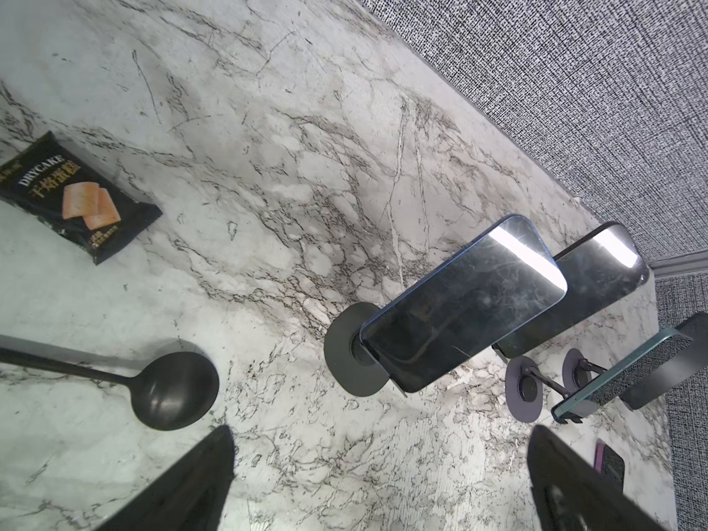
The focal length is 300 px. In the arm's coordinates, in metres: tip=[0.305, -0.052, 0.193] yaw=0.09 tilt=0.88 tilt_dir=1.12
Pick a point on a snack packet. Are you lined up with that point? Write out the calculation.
Snack packet: pixel (67, 197)
Where the gripper would land if lowered straight down: (261, 387)
Gap right in the picture ≈ -0.130 m
Gap up in the picture ≈ 0.115 m
Picture right, in the arm's axes = (cos(yaw), sin(yaw)) = (cos(0.09), sin(0.09)) = (0.996, 0.090)
Picture up, in the arm's axes = (-sin(yaw), cos(yaw)) = (-0.090, 0.996)
Move = gap right · picture right + gap up · picture up = -0.130 · (0.996, 0.090) + 0.115 · (-0.090, 0.996) = (-0.140, 0.103) m
Target = tip + move = (0.305, -0.052) + (-0.140, 0.103) = (0.165, 0.051) m
Length of the move = √((-0.140)² + 0.103²) = 0.174 m
Lined up (within 0.02 m)? 0.174 ≥ 0.02, so no
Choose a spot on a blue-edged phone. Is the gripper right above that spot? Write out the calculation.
Blue-edged phone: pixel (460, 307)
Where the gripper would land if lowered straight down: (261, 387)
Gap right in the picture ≈ 0.107 m
Gap up in the picture ≈ 0.055 m
Picture right, in the arm's axes = (cos(yaw), sin(yaw)) = (cos(0.09), sin(0.09)) = (0.996, 0.090)
Picture up, in the arm's axes = (-sin(yaw), cos(yaw)) = (-0.090, 0.996)
Move = gap right · picture right + gap up · picture up = 0.107 · (0.996, 0.090) + 0.055 · (-0.090, 0.996) = (0.102, 0.064) m
Target = tip + move = (0.305, -0.052) + (0.102, 0.064) = (0.407, 0.012) m
Length of the move = √(0.102² + 0.064²) = 0.120 m
Lined up (within 0.02 m)? 0.120 ≥ 0.02, so no
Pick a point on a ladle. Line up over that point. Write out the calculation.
Ladle: pixel (176, 390)
Where the gripper would land if lowered straight down: (261, 387)
Gap right in the picture ≈ -0.058 m
Gap up in the picture ≈ 0.003 m
Picture right, in the arm's axes = (cos(yaw), sin(yaw)) = (cos(0.09), sin(0.09)) = (0.996, 0.090)
Picture up, in the arm's axes = (-sin(yaw), cos(yaw)) = (-0.090, 0.996)
Move = gap right · picture right + gap up · picture up = -0.058 · (0.996, 0.090) + 0.003 · (-0.090, 0.996) = (-0.058, -0.002) m
Target = tip + move = (0.305, -0.052) + (-0.058, -0.002) = (0.247, -0.054) m
Length of the move = √((-0.058)² + (-0.002)²) = 0.058 m
Lined up before moving (within 0.02 m)? 0.058 ≥ 0.02, so no
